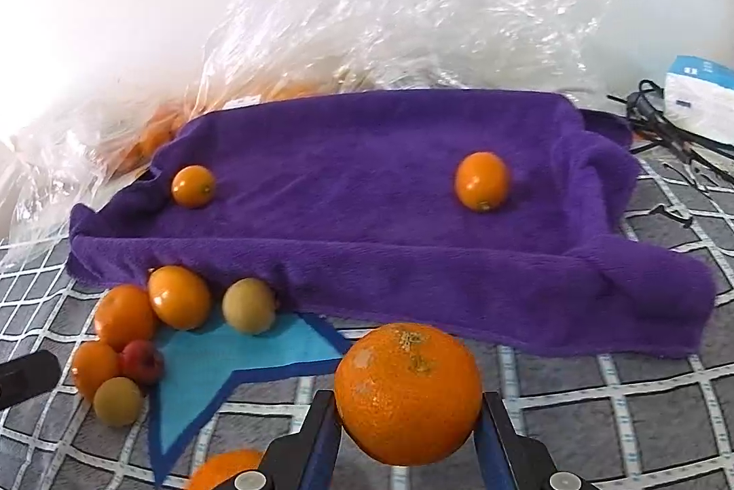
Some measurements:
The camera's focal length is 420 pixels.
To place the large orange at <408, 393> at the checked cover at <671, 480>, the robot would have to move it horizontally to the right in the image.
Sliding the purple towel at <386, 215> over to the large orange at <408, 393> would move it in the image in this vertical direction: down.
With the checked cover at <671, 480> as reference, camera depth of the purple towel at <386, 215>: farther.
